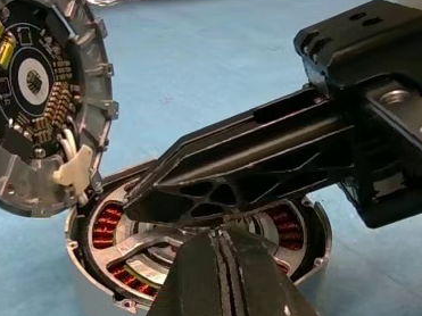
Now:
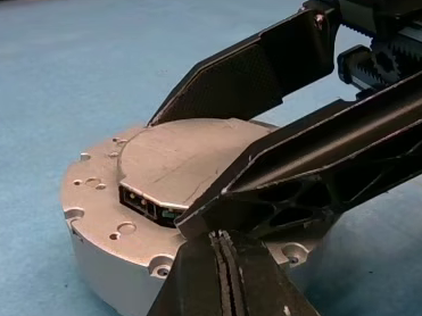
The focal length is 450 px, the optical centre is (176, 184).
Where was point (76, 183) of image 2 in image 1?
moved
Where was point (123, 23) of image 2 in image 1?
[130, 45]
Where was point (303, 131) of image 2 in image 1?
moved
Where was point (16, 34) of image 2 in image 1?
hidden
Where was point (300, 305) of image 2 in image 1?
on the gripper
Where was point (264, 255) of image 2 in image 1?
on the gripper
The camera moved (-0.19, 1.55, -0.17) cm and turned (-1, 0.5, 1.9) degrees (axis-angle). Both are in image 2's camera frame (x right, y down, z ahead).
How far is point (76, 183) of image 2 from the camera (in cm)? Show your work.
Match in image 1: it moved, so can't triangulate
Depth ≈ 14.3 cm
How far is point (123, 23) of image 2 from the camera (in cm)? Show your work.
Match in image 1: (130, 45)
Lens distortion: small
Corrected for the turn = (130, 45) rotated by (1, -0.5, -1.9) degrees = (121, 38)
Disparity in y = 38 - 23 = 15 px
Pixels from centre = 38 - 184 = -146 px
Depth = (focal length · move down - pixels from centre · move ahead) / disparity = (450 · 1.55 - (-146) · (-0.17)) / 15 = (697.5 - 24.82) / 15 = 672.68 / 15 = 44.8 cm
